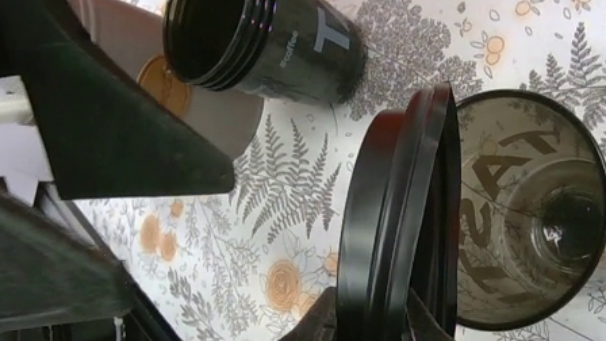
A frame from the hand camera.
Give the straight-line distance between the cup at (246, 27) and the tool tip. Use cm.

About 19.7 centimetres.

